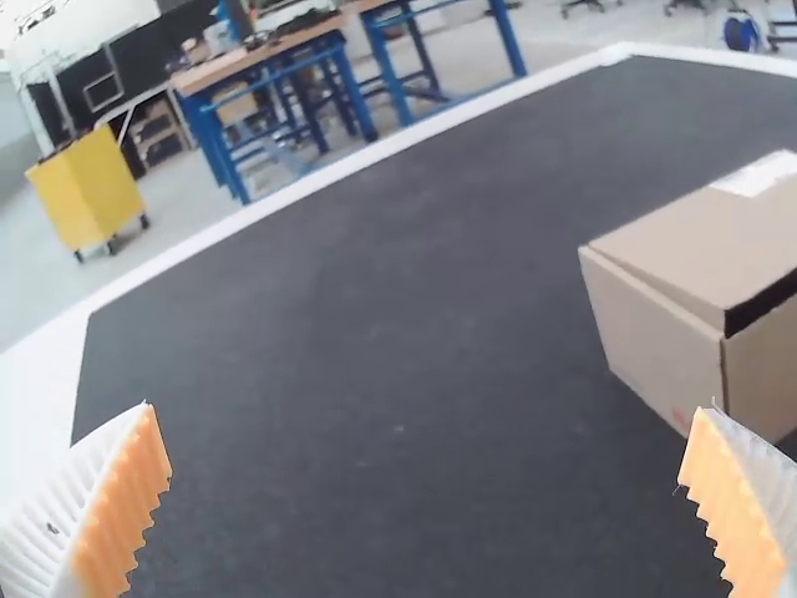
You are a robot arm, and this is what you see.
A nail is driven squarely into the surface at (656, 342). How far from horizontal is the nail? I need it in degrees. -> 1°
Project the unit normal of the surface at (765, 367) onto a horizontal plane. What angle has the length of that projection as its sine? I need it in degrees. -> 89°
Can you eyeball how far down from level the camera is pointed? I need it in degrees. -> 26°
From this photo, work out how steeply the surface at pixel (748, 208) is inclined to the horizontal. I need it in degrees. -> 3°
